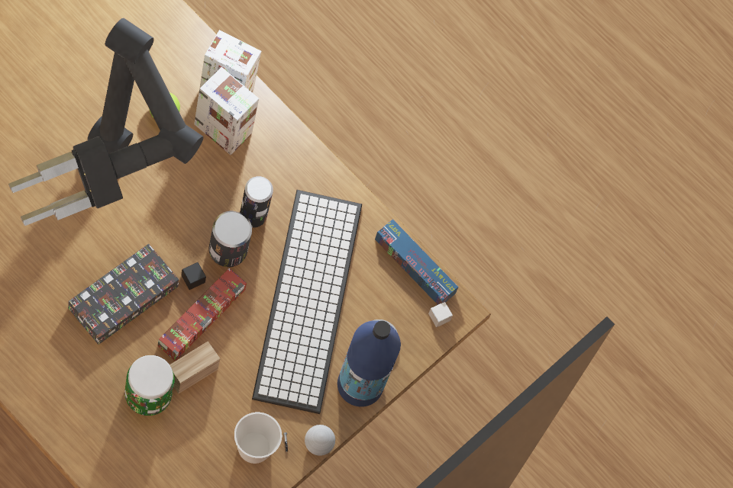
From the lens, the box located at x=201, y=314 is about 460cm away.
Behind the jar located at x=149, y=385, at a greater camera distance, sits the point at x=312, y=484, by 88cm.
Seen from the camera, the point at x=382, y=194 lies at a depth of 562cm.
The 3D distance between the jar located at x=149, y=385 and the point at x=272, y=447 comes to 26cm.
